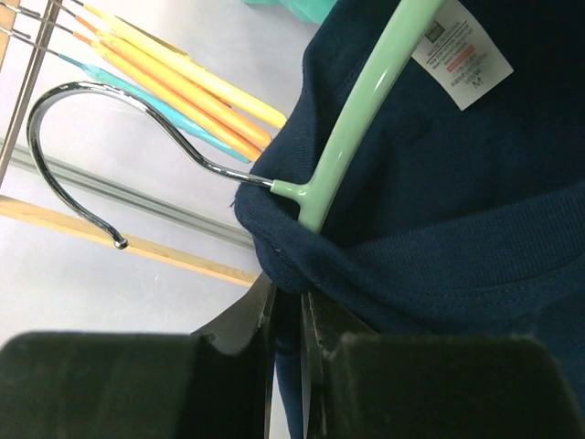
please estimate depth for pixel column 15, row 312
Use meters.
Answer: I'd say 0.53 meters.
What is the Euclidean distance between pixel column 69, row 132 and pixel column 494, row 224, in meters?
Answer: Roughly 0.80 meters in a straight line.
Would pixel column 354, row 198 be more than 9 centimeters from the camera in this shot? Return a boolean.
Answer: True
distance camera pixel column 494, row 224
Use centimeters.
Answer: 10 centimeters or so.
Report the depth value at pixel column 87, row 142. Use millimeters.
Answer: 720 millimeters or so.
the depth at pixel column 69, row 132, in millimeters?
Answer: Its depth is about 697 millimeters.
